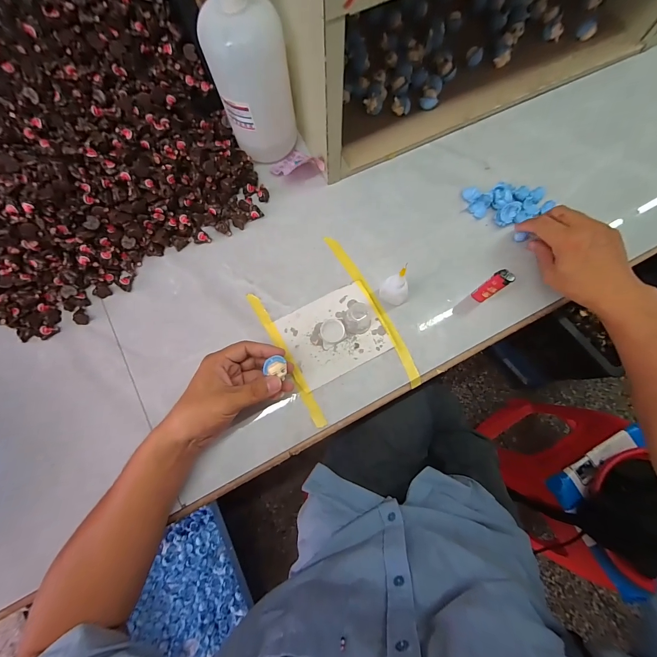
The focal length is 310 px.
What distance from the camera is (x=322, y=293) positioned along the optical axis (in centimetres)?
44.4

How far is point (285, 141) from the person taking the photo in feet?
1.526

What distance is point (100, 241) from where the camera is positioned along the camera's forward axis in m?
0.430

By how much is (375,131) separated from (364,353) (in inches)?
13.72

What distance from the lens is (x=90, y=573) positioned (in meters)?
0.313

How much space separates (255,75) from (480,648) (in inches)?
23.74

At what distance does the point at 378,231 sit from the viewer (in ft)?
1.514

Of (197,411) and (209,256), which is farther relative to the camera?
(209,256)

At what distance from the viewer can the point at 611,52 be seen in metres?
0.498

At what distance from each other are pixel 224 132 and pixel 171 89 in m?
0.082

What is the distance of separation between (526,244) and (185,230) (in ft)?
1.581

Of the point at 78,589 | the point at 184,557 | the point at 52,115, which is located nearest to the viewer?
the point at 78,589

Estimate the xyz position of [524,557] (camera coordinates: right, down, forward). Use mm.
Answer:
(293, 341, 464)

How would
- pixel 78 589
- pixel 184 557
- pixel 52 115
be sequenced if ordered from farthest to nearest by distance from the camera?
pixel 184 557 > pixel 52 115 > pixel 78 589

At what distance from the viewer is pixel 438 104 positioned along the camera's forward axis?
485 mm

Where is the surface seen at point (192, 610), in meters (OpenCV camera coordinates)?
(-0.359, 0.748, 0.832)

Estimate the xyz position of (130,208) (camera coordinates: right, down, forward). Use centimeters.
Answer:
(-27.0, -16.4, 43.3)

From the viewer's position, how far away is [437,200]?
1.537 ft

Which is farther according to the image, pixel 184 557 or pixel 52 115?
pixel 184 557

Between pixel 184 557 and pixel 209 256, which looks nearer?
pixel 209 256

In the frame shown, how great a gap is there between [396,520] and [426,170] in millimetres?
507

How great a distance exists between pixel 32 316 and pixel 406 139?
585mm

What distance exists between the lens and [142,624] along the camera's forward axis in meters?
0.825
